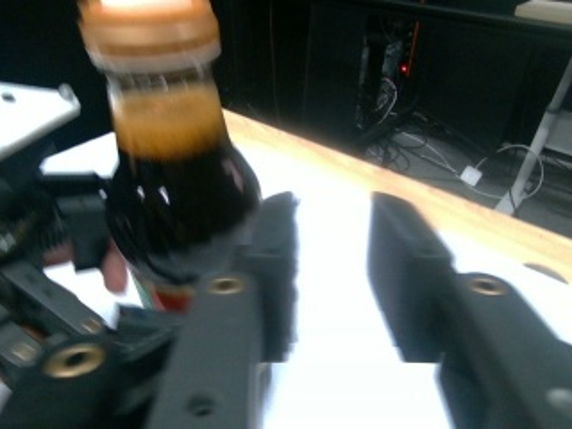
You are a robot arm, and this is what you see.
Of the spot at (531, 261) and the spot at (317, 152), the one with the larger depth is the spot at (317, 152).
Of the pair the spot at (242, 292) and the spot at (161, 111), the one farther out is the spot at (161, 111).
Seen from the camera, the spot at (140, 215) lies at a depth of fifteen centimetres.
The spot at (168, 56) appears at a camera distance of thirteen centimetres.
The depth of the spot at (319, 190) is forty-four centimetres.
